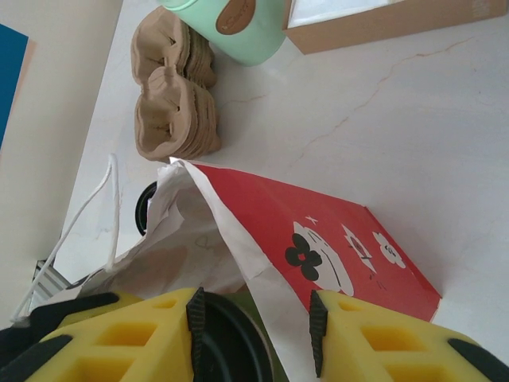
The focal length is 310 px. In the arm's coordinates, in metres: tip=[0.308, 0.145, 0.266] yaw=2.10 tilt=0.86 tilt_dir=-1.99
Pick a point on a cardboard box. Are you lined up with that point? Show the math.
Cardboard box: pixel (366, 24)
Where the gripper would land if lowered vertically: (273, 299)
Offset right in the image ≈ -0.010 m, after correcting for the viewing angle (in raw pixels, the point is right of the landing spot)
Offset up in the image ≈ 0.249 m
Image right, in the arm's axes = (cos(yaw), sin(yaw)) = (cos(2.10), sin(2.10)) = (-0.505, 0.863)
Image up, in the arm's axes = (-sin(yaw), cos(yaw)) = (-0.863, -0.505)
Move = offset right × image right + offset up × image up = -0.010 × (-0.505, 0.863) + 0.249 × (-0.863, -0.505) = (-0.210, -0.134) m
New position = tip + move = (0.308, 0.145) + (-0.210, -0.134) = (0.098, 0.011) m
Length of the move = √((-0.210)² + (-0.134)²) = 0.249 m
Lined up (within 0.02 m)? 0.249 ≥ 0.02, so no
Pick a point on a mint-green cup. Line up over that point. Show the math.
Mint-green cup: pixel (238, 28)
Where the gripper would land if lowered vertically: (273, 299)
Offset right in the image ≈ -0.147 m
Offset up in the image ≈ 0.279 m
Image right, in the arm's axes = (cos(yaw), sin(yaw)) = (cos(2.10), sin(2.10)) = (-0.505, 0.863)
Image up, in the arm's axes = (-sin(yaw), cos(yaw)) = (-0.863, -0.505)
Move = offset right × image right + offset up × image up = -0.147 × (-0.505, 0.863) + 0.279 × (-0.863, -0.505) = (-0.167, -0.268) m
New position = tip + move = (0.308, 0.145) + (-0.167, -0.268) = (0.141, -0.123) m
Length of the move = √((-0.167)² + (-0.268)²) = 0.316 m
Lined up before moving (within 0.02 m)? 0.316 ≥ 0.02, so no
